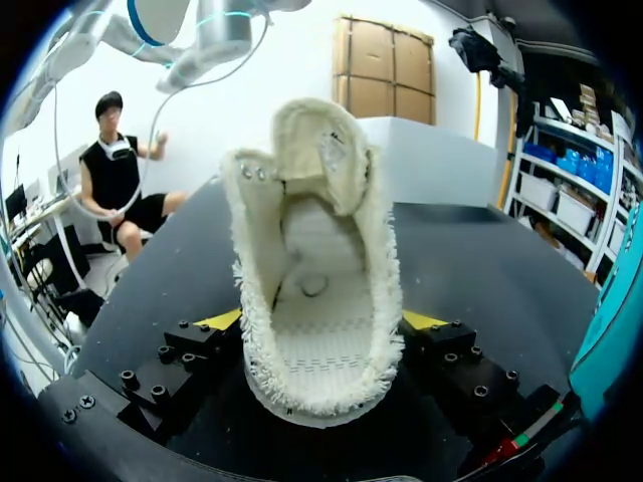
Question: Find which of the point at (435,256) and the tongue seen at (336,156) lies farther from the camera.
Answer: the point at (435,256)

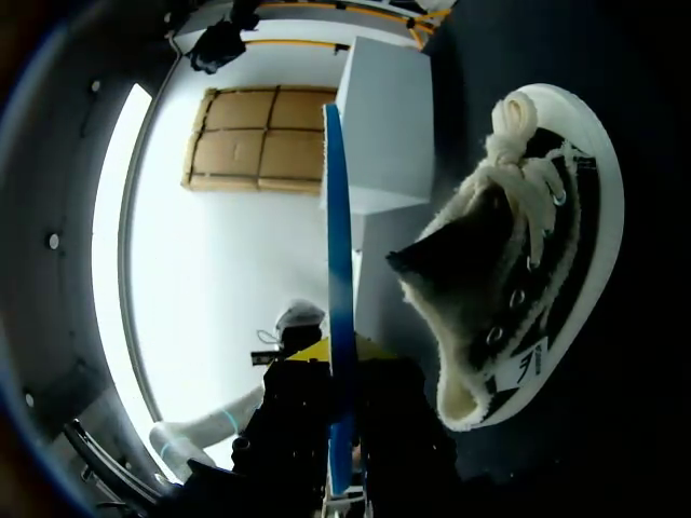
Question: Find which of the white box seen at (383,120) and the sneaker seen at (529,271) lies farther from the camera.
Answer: the white box

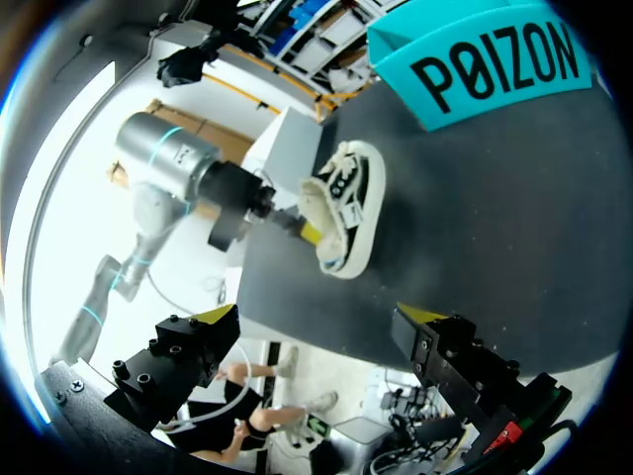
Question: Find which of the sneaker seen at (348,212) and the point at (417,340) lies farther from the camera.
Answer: the sneaker seen at (348,212)

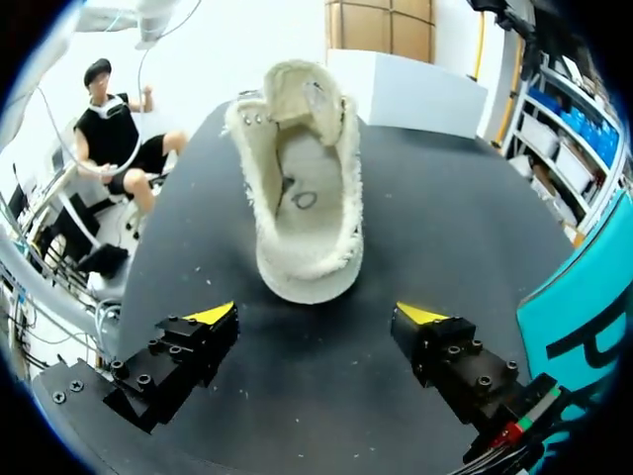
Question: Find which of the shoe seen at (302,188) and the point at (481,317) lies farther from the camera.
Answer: the shoe seen at (302,188)

